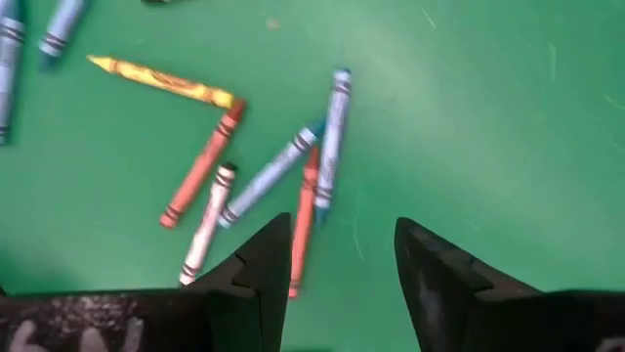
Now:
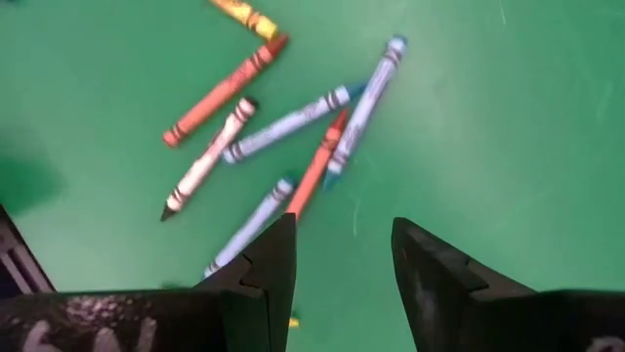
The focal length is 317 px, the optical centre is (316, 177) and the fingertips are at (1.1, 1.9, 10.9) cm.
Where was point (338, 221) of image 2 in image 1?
[341, 252]
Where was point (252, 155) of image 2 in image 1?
[245, 215]
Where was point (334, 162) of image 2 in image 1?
[320, 198]
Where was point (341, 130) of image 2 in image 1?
[317, 167]
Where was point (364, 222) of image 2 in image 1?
[366, 245]
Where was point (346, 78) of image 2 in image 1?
[306, 119]
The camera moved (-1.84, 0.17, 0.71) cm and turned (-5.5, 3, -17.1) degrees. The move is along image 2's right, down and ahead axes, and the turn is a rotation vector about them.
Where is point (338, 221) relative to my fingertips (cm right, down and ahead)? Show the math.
In image 1: (341, 252)
Lens distortion: small
Without the rotation = (341, 252) rotated by (5.5, -3, 17.1) degrees = (306, 222)
Shift in x = 306 - 338 = -32 px
Pixels from centre = 306 - 316 = -10 px
Depth = (focal length * move right - pixels from centre * move ahead) / shift = (317 * (-1.84) - (-10) * 0.71) / (-32) = (-583.28 - (-7.1)) / (-32) = -576.18 / (-32) = 18.0 cm
Right of the camera = (x - centre x) * depth / focal length = (338 - 316) * 18.0 / 317 = 1.2 cm
Down from the camera = (y - centre y) * depth / focal length = (221 - 177) * 18.0 / 317 = 2.5 cm
From the fingertips = (right, down, depth) - fingertips = (1.2, 2.5, 18.0) - (1.1, 1.9, 10.9) = (0.1, 0.6, 7.1) cm
Would closing now pinch that exact spot? no
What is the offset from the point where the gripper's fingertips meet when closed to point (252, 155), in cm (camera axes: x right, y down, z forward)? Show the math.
In image 1: (245, 215)
Lens distortion: small
Without the rotation = (245, 215) rotated by (5.5, -3, 17.1) degrees = (224, 160)
Shift in x = 224 - 252 = -28 px
Pixels from centre = 224 - 316 = -92 px
Depth = (focal length * move right - pixels from centre * move ahead) / shift = (317 * (-1.84) - (-92) * 0.71) / (-28) = (-583.28 - (-65.32)) / (-28) = -517.96 / (-28) = 18.5 cm
Right of the camera = (x - centre x) * depth / focal length = (252 - 316) * 18.5 / 317 = -3.7 cm
Down from the camera = (y - centre y) * depth / focal length = (155 - 177) * 18.5 / 317 = -1.3 cm
From the fingertips = (right, down, depth) - fingertips = (-3.7, -1.3, 18.5) - (1.1, 1.9, 10.9) = (-4.8, -3.2, 7.6) cm
Would closing now pinch that exact spot? no
